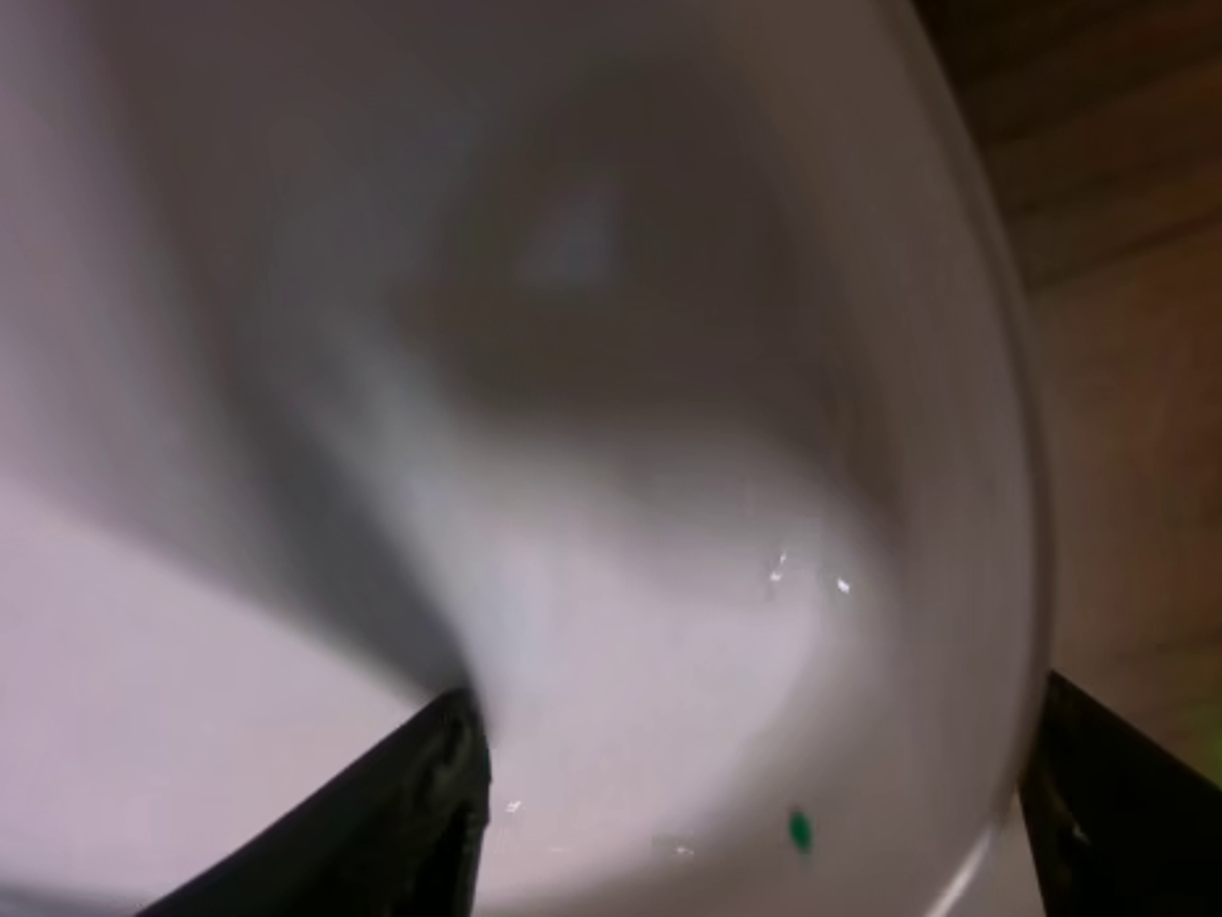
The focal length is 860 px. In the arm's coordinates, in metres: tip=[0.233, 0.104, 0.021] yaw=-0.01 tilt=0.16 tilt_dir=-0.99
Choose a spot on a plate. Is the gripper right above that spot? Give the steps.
Plate: pixel (553, 366)
Going straight down, the gripper lands at: (713, 617)
Error right in the picture ≈ -0.017 m
Error up in the picture ≈ 0.036 m
Picture right, in the arm's axes = (cos(yaw), sin(yaw)) = (cos(-0.01), sin(-0.01)) = (1.000, -0.010)
Picture up, in the arm's axes = (-sin(yaw), cos(yaw)) = (0.010, 1.000)
Move = error right * picture right + error up * picture up = -0.017 * (1.000, -0.010) + 0.036 * (0.010, 1.000) = (-0.017, 0.036) m
New position = tip + move = (0.233, 0.104) + (-0.017, 0.036) = (0.216, 0.140) m
Distance to move = sqrt((-0.017)^2 + 0.036^2) = 0.040 m
Lined up (within 0.02 m)? 0.040 >= 0.02, so no
